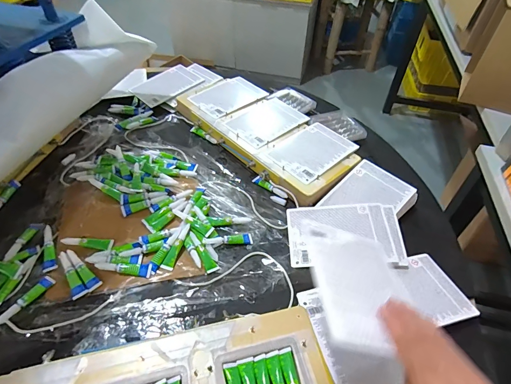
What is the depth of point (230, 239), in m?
0.536
